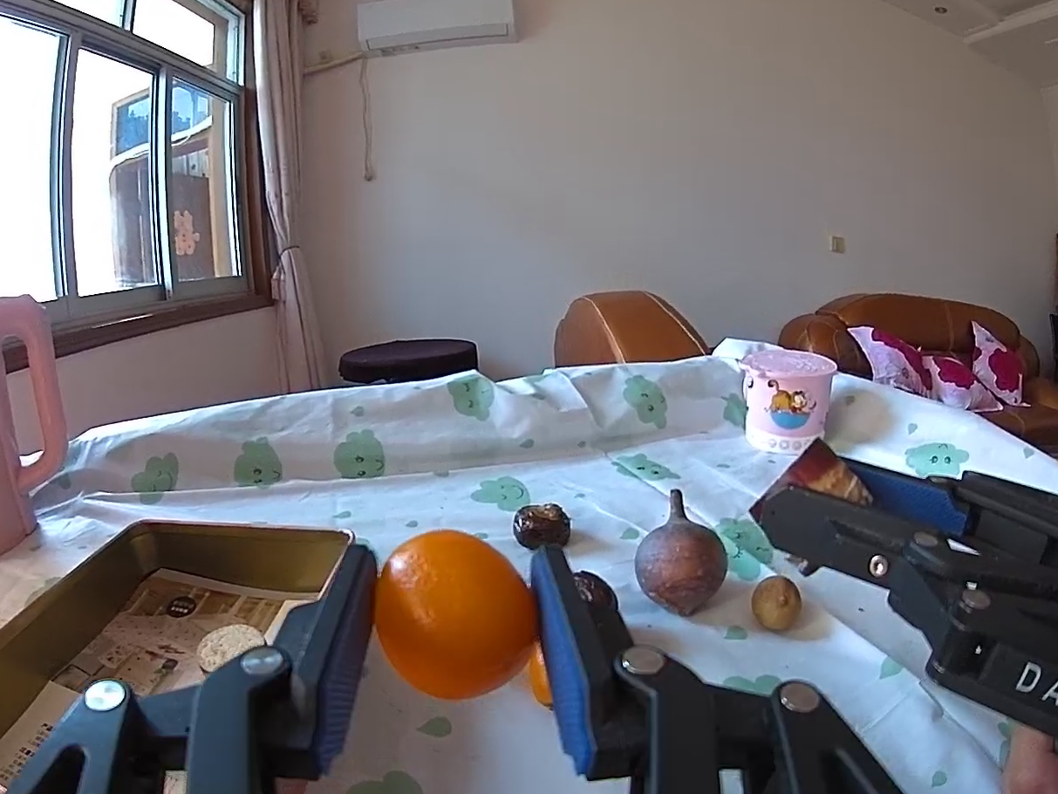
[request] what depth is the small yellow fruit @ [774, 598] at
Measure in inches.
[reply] 8.5 inches
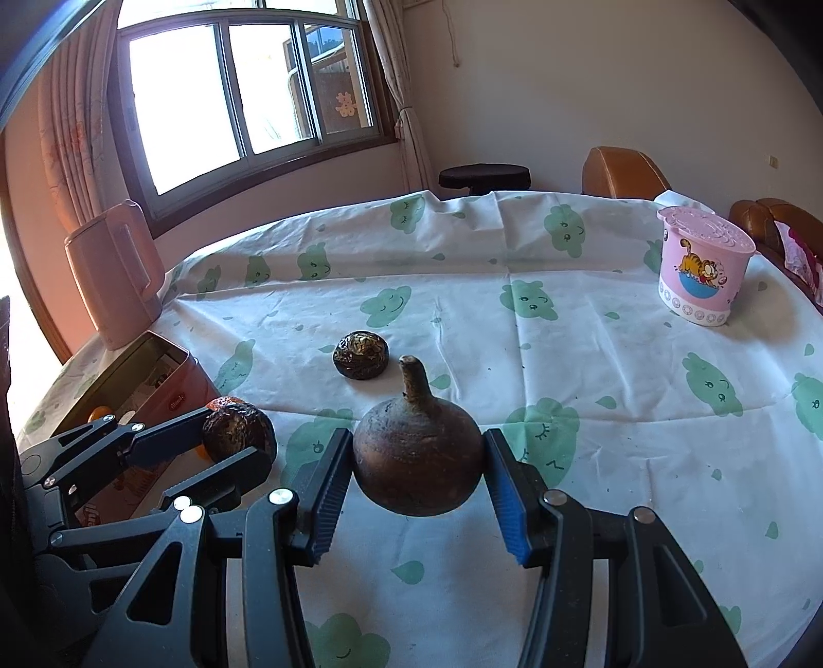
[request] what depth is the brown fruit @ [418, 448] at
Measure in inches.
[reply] 3.7 inches
